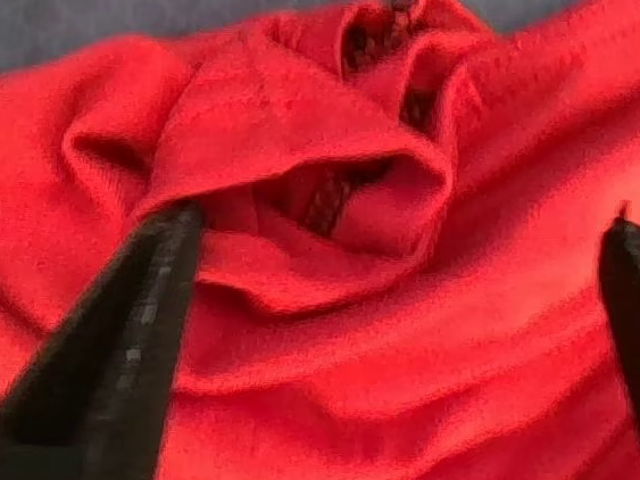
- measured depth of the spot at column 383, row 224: 153mm
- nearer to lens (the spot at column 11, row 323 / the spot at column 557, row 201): the spot at column 11, row 323
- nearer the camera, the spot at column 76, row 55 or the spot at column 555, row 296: the spot at column 76, row 55
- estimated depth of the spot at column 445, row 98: 158mm
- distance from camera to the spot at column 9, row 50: 150mm
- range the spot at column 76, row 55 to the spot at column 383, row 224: 68mm
